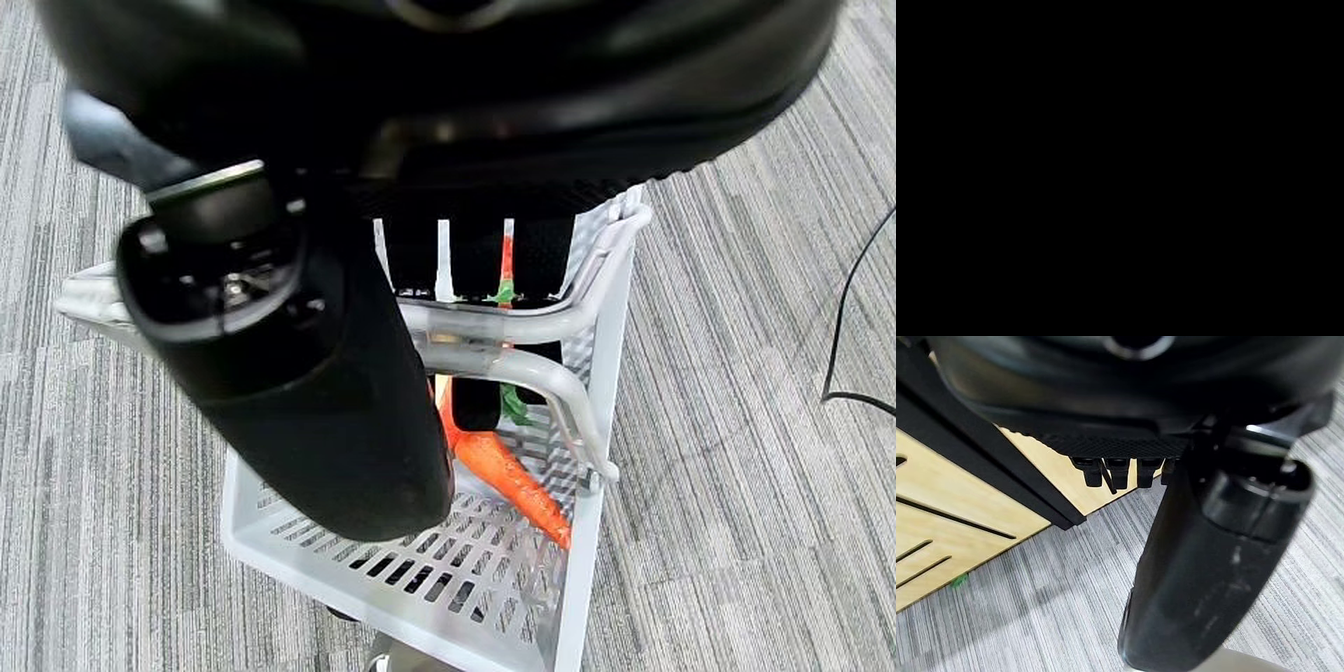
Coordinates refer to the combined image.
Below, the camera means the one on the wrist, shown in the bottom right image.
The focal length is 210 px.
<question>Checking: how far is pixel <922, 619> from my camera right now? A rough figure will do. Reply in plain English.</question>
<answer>74 cm or so.</answer>
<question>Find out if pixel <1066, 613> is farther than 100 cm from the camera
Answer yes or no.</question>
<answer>no</answer>
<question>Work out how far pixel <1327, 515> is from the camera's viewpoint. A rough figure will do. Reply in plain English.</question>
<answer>About 62 cm.</answer>
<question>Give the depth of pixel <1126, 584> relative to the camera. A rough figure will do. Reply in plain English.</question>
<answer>I'd say 68 cm.</answer>
